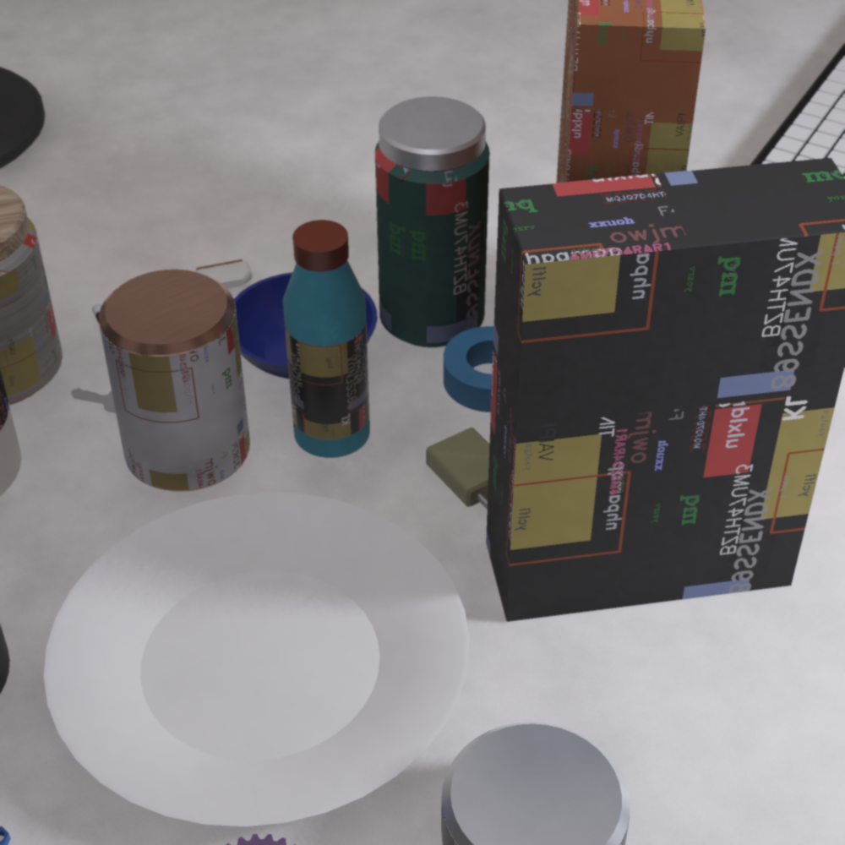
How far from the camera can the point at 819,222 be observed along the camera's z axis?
25.87 inches

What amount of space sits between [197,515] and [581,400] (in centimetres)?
24.7

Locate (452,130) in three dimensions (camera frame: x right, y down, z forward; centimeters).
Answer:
(1.7, -17.0, 87.7)

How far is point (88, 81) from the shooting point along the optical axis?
121.2 centimetres

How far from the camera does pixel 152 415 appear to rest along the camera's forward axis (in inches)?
32.44

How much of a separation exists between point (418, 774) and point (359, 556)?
5.35 inches

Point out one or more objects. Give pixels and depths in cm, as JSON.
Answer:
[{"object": "jar", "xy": [432, 219], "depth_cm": 88.9}, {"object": "bottle", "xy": [326, 344], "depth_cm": 83.0}]

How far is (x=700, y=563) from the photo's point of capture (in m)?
0.788

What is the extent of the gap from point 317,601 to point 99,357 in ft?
0.837

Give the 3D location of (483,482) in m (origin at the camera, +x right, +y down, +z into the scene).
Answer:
(0.035, 0.034, 0.852)

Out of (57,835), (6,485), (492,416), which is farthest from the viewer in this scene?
(6,485)

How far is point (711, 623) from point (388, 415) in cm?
23.9

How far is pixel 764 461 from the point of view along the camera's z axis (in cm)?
74.3

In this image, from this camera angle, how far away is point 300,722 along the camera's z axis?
2.440 feet

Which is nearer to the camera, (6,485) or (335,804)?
(335,804)

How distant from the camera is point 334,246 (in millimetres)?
801

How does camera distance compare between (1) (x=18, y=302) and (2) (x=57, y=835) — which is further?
(1) (x=18, y=302)

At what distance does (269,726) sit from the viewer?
74.2 cm
